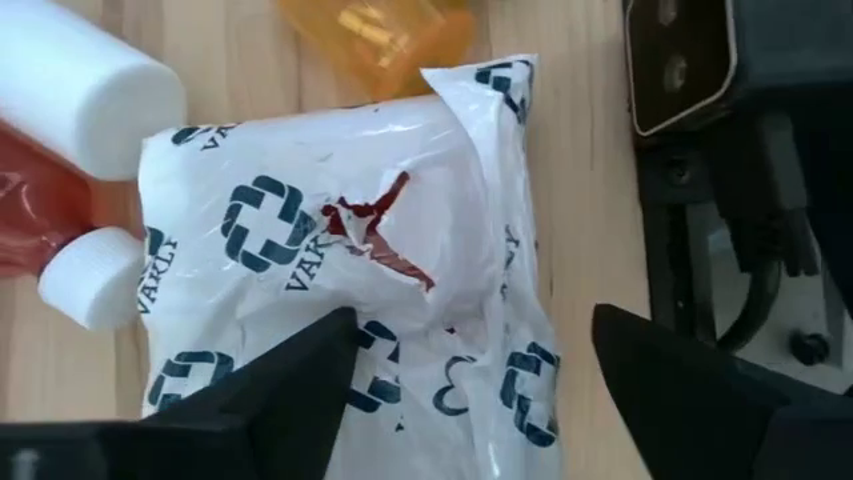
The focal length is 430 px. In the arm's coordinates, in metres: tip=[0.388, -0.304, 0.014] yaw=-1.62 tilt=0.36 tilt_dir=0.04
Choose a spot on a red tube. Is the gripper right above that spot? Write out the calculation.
Red tube: at (32, 200)
Spot straight below the gripper: (469, 319)
Offset right in the image ≈ -0.124 m
Offset up in the image ≈ 0.031 m
Image right, in the arm's axes = (cos(yaw), sin(yaw)) = (cos(-1.62), sin(-1.62)) = (-0.049, -0.999)
Image up, in the arm's axes = (-sin(yaw), cos(yaw)) = (0.999, -0.049)
Move = offset right × image right + offset up × image up = -0.124 × (-0.049, -0.999) + 0.031 × (0.999, -0.049) = (0.037, 0.122) m
Target = tip + move = (0.388, -0.304) + (0.037, 0.122) = (0.425, -0.182) m
Length of the move = √(0.037² + 0.122²) = 0.127 m
Lined up (within 0.02 m)? 0.127 ≥ 0.02, so no
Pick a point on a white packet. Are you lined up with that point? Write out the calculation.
White packet: at (387, 254)
Spot straight below the gripper: (469, 319)
Offset right in the image ≈ -0.018 m
Offset up in the image ≈ 0.017 m
Image right, in the arm's axes = (cos(yaw), sin(yaw)) = (cos(-1.62), sin(-1.62)) = (-0.049, -0.999)
Image up, in the arm's axes = (-sin(yaw), cos(yaw)) = (0.999, -0.049)
Move = offset right × image right + offset up × image up = -0.018 × (-0.049, -0.999) + 0.017 × (0.999, -0.049) = (0.018, 0.017) m
Target = tip + move = (0.388, -0.304) + (0.018, 0.017) = (0.406, -0.287) m
Length of the move = √(0.018² + 0.017²) = 0.025 m
Lined up (within 0.02 m)? 0.025 ≥ 0.02, so no
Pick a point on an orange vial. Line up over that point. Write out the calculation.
Orange vial: at (380, 32)
Spot straight below the gripper: (469, 319)
Offset right in the image ≈ -0.023 m
Offset up in the image ≈ 0.073 m
Image right, in the arm's axes = (cos(yaw), sin(yaw)) = (cos(-1.62), sin(-1.62)) = (-0.049, -0.999)
Image up, in the arm's axes = (-sin(yaw), cos(yaw)) = (0.999, -0.049)
Move = offset right × image right + offset up × image up = -0.023 × (-0.049, -0.999) + 0.073 × (0.999, -0.049) = (0.074, 0.019) m
Target = tip + move = (0.388, -0.304) + (0.074, 0.019) = (0.462, -0.285) m
Length of the move = √(0.074² + 0.019²) = 0.076 m
Lined up before the move (within 0.02 m)? 0.076 ≥ 0.02, so no
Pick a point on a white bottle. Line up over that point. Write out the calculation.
White bottle: at (80, 74)
Spot straight below the gripper: (469, 319)
Offset right in the image ≈ -0.096 m
Offset up in the image ≈ 0.060 m
Image right, in the arm's axes = (cos(yaw), sin(yaw)) = (cos(-1.62), sin(-1.62)) = (-0.049, -0.999)
Image up, in the arm's axes = (-sin(yaw), cos(yaw)) = (0.999, -0.049)
Move = offset right × image right + offset up × image up = -0.096 × (-0.049, -0.999) + 0.060 × (0.999, -0.049) = (0.065, 0.093) m
Target = tip + move = (0.388, -0.304) + (0.065, 0.093) = (0.453, -0.211) m
Length of the move = √(0.065² + 0.093²) = 0.113 m
Lined up before the move (within 0.02 m)? 0.113 ≥ 0.02, so no
